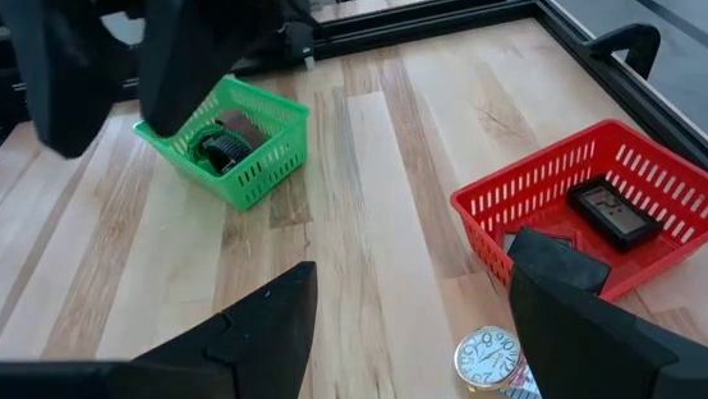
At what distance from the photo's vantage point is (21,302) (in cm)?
36.8

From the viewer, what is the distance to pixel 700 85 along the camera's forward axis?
5.715 ft

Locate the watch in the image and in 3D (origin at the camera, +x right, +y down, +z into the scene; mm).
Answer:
(488, 356), at (81, 94, 242)

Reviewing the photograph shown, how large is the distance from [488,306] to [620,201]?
13.3cm

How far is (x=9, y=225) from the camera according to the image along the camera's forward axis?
445 millimetres

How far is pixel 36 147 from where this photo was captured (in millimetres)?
544

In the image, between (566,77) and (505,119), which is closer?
(505,119)

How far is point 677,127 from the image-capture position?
0.35 meters

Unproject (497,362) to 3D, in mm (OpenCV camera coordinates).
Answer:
(84, 95, 236)

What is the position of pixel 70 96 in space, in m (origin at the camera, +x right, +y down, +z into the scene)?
(-0.085, -0.031, 0.129)

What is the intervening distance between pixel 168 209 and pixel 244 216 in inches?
3.40

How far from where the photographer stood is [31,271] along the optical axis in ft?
1.29

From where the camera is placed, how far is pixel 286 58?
56.0 centimetres

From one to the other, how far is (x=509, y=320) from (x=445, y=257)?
67 mm

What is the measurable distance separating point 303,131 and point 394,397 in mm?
248

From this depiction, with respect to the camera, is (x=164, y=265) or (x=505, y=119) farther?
(x=505, y=119)

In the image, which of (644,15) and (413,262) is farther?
(644,15)

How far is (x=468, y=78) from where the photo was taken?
0.49 metres
